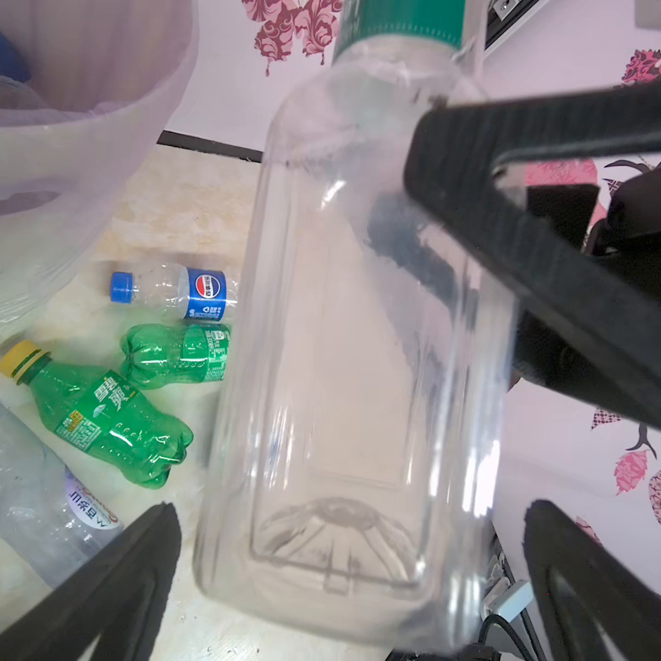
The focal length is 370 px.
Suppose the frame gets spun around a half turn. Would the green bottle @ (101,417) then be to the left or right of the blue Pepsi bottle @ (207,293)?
right

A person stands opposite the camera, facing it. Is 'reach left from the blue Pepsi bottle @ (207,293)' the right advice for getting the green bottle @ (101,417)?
no

